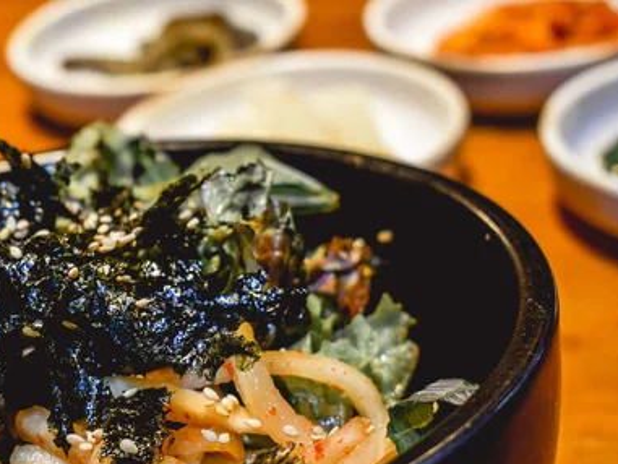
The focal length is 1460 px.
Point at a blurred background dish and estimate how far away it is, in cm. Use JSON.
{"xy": [317, 106], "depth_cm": 45.6}
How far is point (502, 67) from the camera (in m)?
0.470
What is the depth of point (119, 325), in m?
0.302
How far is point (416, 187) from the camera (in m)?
0.318
